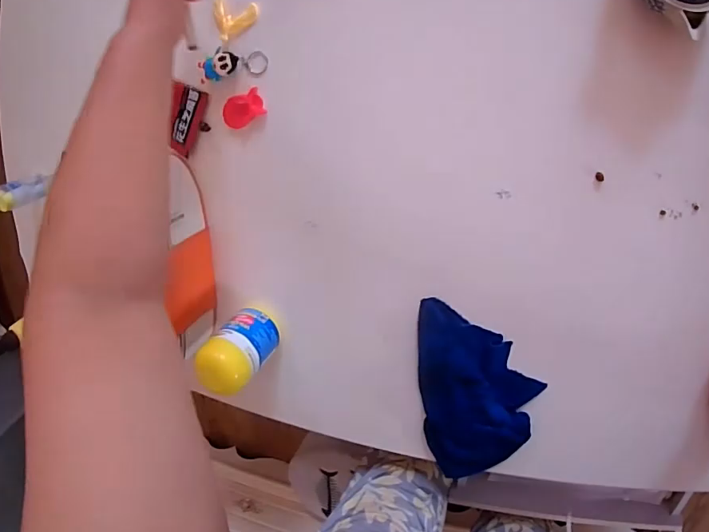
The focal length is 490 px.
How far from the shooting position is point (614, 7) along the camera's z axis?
0.318 meters

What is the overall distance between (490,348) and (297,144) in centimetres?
28.3

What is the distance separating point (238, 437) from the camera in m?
1.440

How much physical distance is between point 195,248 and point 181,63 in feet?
0.663

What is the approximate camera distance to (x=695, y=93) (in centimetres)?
32.7

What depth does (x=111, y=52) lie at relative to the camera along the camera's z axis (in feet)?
0.944

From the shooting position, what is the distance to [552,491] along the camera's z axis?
0.724 metres

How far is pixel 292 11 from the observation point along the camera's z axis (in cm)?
41.7

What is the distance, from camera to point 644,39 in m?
0.321

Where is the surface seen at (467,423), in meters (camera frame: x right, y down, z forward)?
(0.115, 0.165, 0.484)

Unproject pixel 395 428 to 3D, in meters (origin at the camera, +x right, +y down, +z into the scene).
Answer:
(0.047, 0.196, 0.569)

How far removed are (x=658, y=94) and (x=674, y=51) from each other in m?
0.043

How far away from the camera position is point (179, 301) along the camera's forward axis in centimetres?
51.2

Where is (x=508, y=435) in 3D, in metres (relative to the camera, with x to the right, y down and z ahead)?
(0.164, 0.186, 0.491)

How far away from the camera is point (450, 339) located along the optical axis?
1.575ft
